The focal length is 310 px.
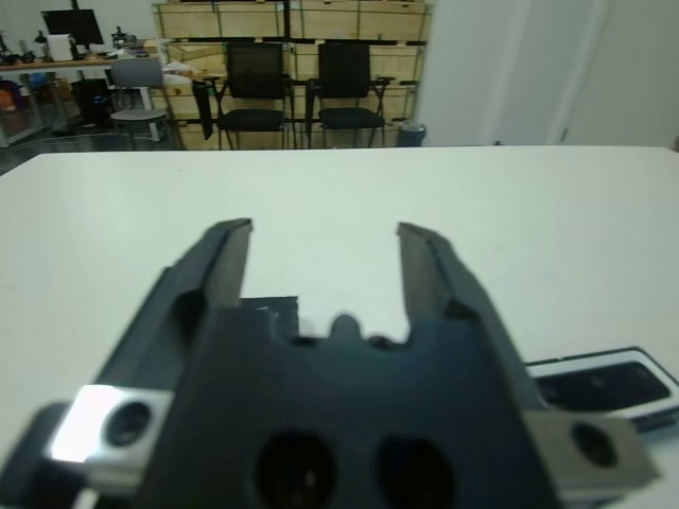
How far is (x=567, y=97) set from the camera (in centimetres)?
261.1

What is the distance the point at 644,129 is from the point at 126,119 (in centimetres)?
366.2

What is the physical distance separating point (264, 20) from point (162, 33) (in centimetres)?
84.6

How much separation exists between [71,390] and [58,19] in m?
4.01

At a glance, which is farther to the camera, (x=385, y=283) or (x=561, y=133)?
(x=561, y=133)

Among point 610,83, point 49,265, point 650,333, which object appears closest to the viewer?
point 650,333

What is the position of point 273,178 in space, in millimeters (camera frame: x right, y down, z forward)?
(-81, -131, 530)

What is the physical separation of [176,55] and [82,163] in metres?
2.62

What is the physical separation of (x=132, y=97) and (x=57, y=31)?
2.993 feet

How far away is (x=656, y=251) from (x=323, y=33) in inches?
110.87

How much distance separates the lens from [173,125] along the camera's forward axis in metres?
2.71

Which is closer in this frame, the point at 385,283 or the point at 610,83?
the point at 385,283

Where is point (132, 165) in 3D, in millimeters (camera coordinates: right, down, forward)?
(-353, -169, 584)

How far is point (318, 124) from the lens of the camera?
276.1 cm

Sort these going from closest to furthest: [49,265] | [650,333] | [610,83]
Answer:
[650,333] < [49,265] < [610,83]

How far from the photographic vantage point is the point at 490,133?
2784 mm

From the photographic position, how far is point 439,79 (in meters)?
2.56

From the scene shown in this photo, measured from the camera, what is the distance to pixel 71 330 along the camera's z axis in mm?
265

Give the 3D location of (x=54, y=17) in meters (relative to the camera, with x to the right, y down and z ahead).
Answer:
(-2.400, -2.153, 2.699)

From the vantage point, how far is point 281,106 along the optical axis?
2665 millimetres

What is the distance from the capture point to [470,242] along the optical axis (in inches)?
14.66

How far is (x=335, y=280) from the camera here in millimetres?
308
